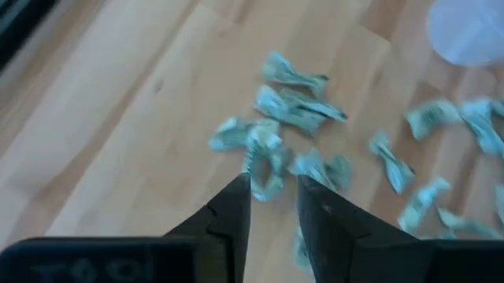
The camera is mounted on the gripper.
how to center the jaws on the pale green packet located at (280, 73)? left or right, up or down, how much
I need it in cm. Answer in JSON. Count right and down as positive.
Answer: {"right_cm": 1.3, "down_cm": -3.7}
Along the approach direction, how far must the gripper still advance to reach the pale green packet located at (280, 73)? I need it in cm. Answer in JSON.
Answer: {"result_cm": 13.7}
